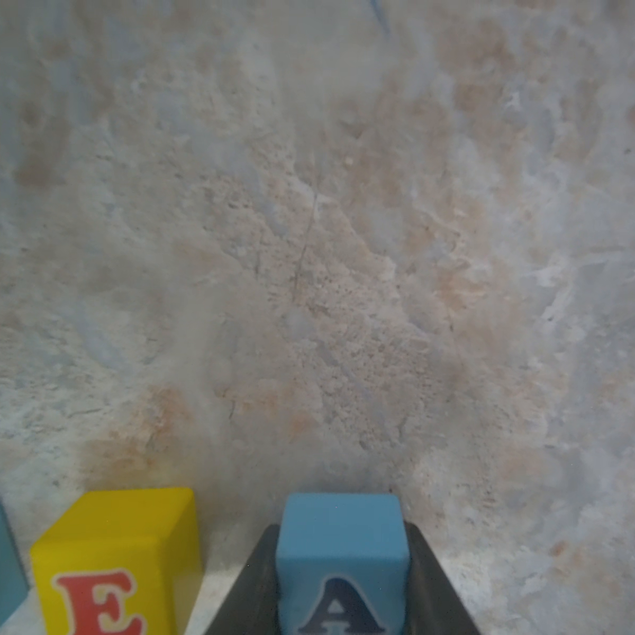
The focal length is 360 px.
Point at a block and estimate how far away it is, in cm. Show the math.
Location: (338, 555)
Edges: (275, 564), (409, 564)
Size in pixels = 409 - 275 = 134 px
Physical size ≈ 2.8 cm
Depth = focal length * physical size / size in pixels = 360 * 2.8 / 134 = 7.5 cm
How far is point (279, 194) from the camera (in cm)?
7.9
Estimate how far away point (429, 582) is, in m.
0.07
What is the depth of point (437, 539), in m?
0.10
